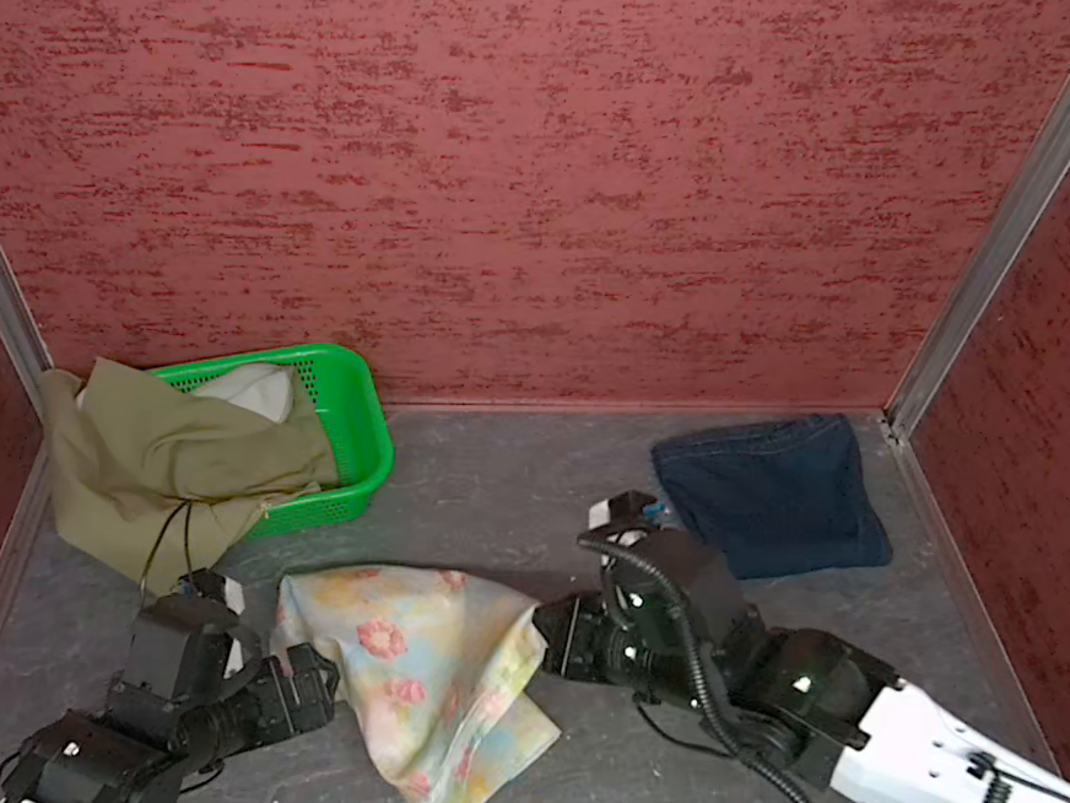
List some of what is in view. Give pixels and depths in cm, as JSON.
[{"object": "blue denim skirt", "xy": [757, 497], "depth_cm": 112.5}, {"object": "green plastic basket", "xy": [349, 400], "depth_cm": 118.6}]
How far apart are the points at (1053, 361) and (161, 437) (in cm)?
106.3
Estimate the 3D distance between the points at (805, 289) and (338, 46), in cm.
63.9
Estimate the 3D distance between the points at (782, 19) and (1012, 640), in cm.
74.9
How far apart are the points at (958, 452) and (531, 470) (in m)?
0.557
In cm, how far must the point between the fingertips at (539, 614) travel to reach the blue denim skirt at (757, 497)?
49.8
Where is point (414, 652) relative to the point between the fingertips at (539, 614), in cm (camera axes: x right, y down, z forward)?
-11.1, 5.8, 14.2
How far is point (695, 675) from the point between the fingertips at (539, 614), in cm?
22.8
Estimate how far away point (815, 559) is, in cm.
104.4
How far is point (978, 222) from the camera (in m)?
1.054
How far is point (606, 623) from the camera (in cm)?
65.2
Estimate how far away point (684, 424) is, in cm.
123.4
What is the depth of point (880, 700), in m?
0.507
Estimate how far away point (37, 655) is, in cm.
99.7
